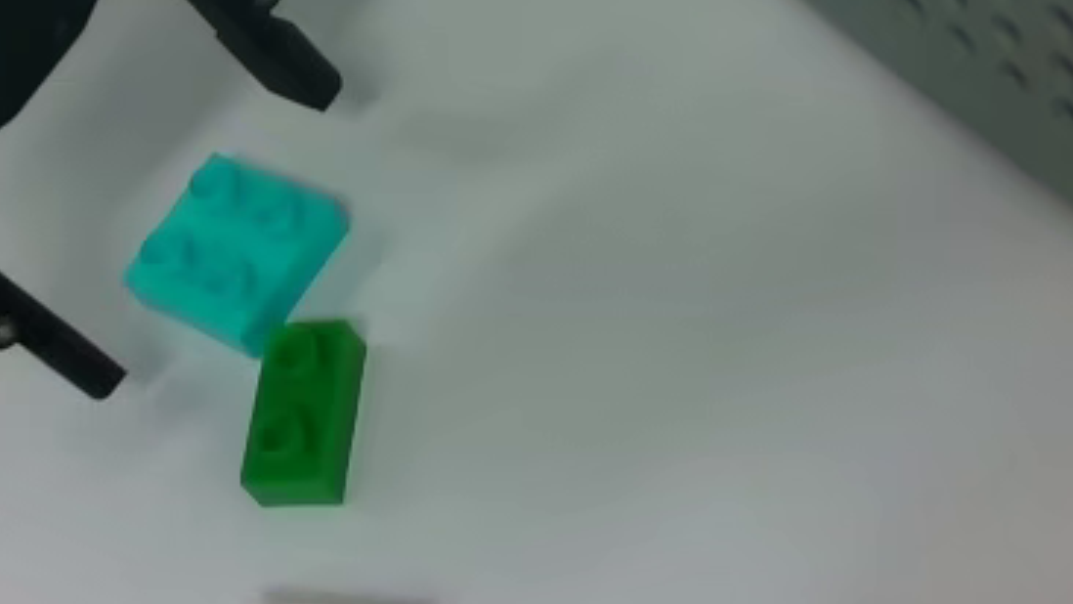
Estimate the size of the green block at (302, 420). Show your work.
Physical size: about 3.2 cm
Opposite edges: (289, 506), (317, 324)
Size in pixels = sqrt((317 - 289)^2 + (506 - 324)^2) = 184 px
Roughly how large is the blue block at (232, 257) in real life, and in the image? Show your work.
Physical size: about 3.2 cm
Opposite edges: (188, 320), (286, 181)
Size in pixels = sqrt((286 - 188)^2 + (320 - 181)^2) = 170 px
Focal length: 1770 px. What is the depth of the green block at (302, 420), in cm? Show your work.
Distance = focal length * physical size / size in pixels = 1770 * 3.2 / 184 = 30.8 cm
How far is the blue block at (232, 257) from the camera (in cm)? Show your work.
Distance = focal length * physical size / size in pixels = 1770 * 3.2 / 170 = 33.3 cm
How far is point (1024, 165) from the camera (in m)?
0.27
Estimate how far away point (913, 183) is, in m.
0.29
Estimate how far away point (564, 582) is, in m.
0.28
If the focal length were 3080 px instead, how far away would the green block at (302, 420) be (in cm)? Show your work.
Distance = focal length * physical size / size in pixels = 3080 * 3.2 / 184 = 53.6 cm
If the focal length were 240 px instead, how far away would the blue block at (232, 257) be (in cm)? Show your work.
Distance = focal length * physical size / size in pixels = 240 * 3.2 / 170 = 4.5 cm
